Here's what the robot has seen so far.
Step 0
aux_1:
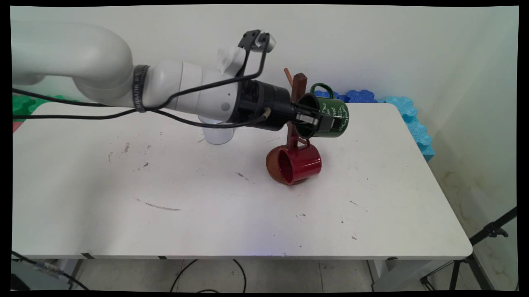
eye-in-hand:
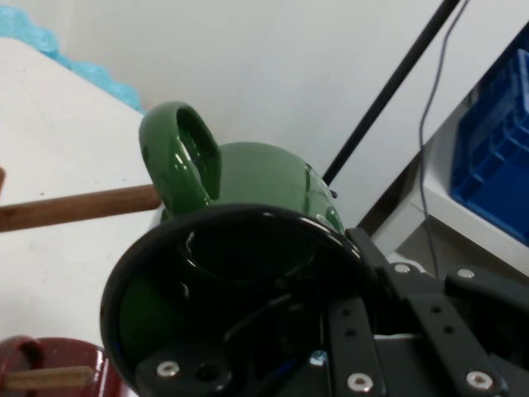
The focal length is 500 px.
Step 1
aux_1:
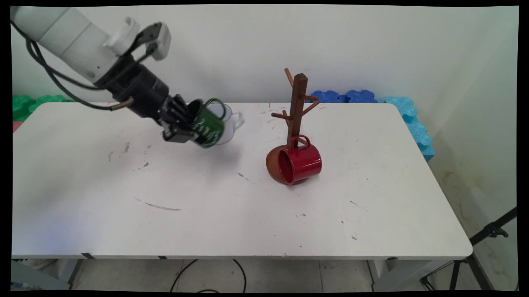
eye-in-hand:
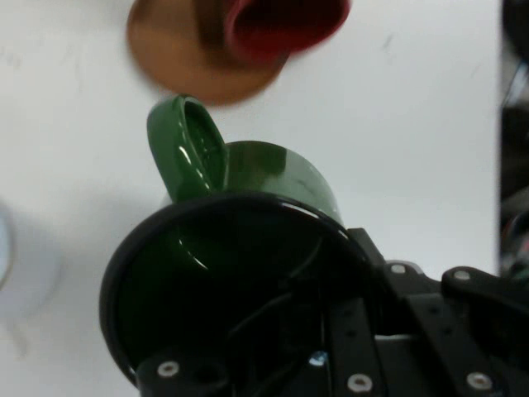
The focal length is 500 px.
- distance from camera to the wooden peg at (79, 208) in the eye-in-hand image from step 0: 16.4 centimeters
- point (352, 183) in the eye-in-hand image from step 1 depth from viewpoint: 44.6 centimeters
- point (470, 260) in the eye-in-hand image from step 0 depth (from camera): 131.3 centimeters
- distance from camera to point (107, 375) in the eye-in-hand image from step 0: 31.7 centimeters
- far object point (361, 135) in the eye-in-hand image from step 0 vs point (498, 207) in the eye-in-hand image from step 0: Point (498, 207) in the eye-in-hand image from step 0
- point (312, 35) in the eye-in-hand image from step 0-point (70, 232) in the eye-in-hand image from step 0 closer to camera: Point (70, 232) in the eye-in-hand image from step 0
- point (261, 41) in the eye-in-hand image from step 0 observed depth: 100.3 centimeters
